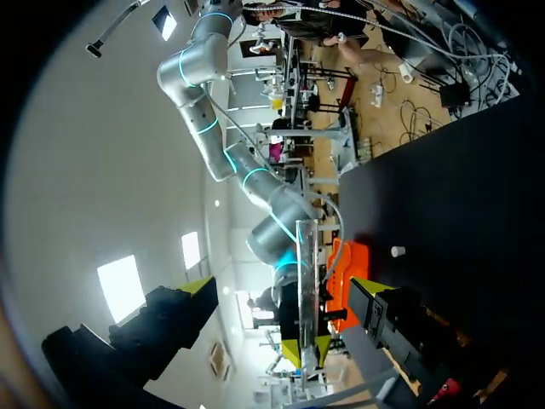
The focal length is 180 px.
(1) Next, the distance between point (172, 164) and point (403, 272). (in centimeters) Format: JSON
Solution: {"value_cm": 311.6}
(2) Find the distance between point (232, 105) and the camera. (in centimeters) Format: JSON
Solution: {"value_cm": 504.4}
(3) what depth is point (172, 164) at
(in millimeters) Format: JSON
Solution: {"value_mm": 2480}
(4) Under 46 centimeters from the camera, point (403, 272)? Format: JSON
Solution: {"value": true}
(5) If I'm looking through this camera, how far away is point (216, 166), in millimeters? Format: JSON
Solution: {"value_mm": 580}
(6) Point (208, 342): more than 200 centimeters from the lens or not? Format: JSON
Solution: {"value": true}
